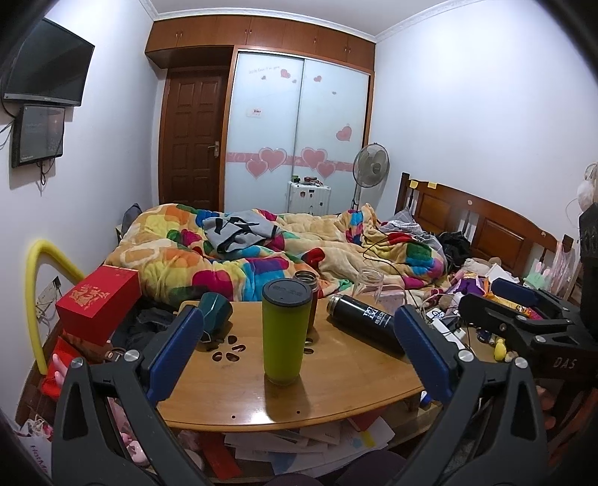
Prompt: Moving the tall lime-green cup toward the red box at (111, 303): is that a move to the left or to the right in this view?
Response: left

Prompt: Quick check: is the tall lime-green cup more than 3.6 cm wide? Answer yes or no.
Response: yes

